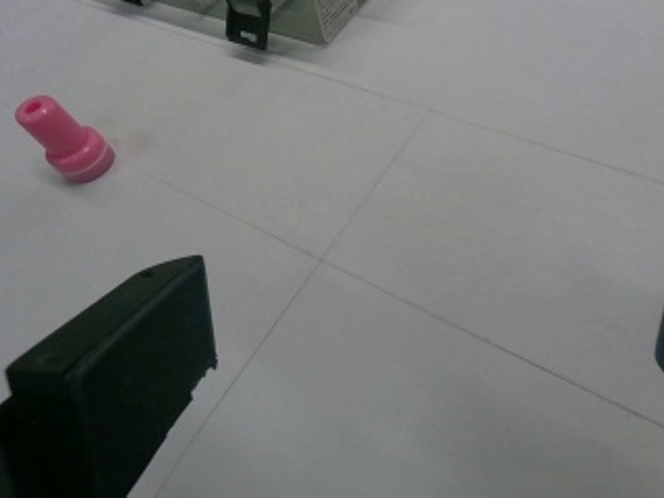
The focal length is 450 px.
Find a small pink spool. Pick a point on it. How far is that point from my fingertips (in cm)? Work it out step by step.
Where the fingertips would meet: at (427, 274), depth ~ 11.2 cm
Small pink spool: at (79, 150), depth ~ 21.1 cm
Ahead = object depth - fingertip depth = 21.1 - 11.2 = 9.9 cm
Right of the fingertips ~ -15.6 cm
Down from the fingertips ~ -5.3 cm
Straight-line distance = sqrt(ahead**2 + right**2 + down**2) = sqrt(9.9**2 + (-15.6)**2 + (-5.3)**2) = 19.2 cm
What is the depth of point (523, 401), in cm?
14.6
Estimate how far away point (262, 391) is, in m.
0.159
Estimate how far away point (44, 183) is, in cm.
22.6
